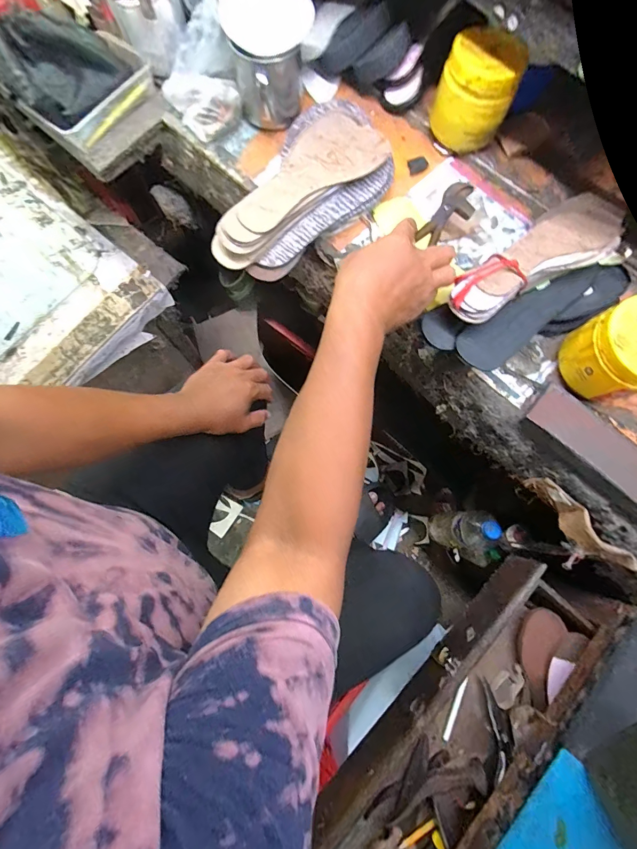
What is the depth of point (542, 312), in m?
0.437
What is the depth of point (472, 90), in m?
0.445
